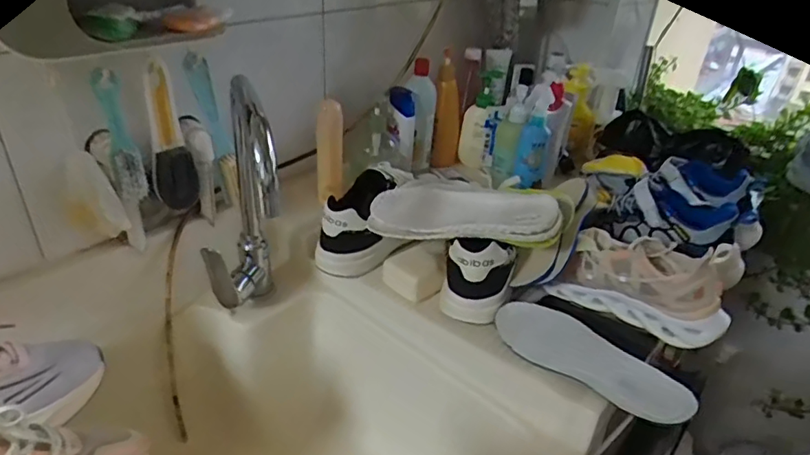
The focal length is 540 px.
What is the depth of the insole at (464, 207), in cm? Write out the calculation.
Edge pixels: (370, 207), (562, 212)
Physical size parallel to the image plane ~ 23.8 cm
Apparent size = sqrt((562 - 370)**2 + (212 - 207)**2) = 192 px
Distance = focal length * physical size / apparent size = 540 * 23.8 / 192 = 66.9 cm
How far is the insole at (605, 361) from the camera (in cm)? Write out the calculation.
Edge pixels: (497, 312), (695, 415)
Physical size parallel to the image plane ~ 25.0 cm
Apparent size = sqrt((695 - 497)**2 + (415 - 312)**2) = 223 px
Distance = focal length * physical size / apparent size = 540 * 25.0 / 223 = 60.5 cm
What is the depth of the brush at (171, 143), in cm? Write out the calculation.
Edge pixels: (147, 63), (188, 209)
Physical size parallel to the image plane ~ 18.8 cm
Apparent size = sqrt((188 - 147)**2 + (209 - 63)**2) = 152 px
Distance = focal length * physical size / apparent size = 540 * 18.8 / 152 = 66.8 cm
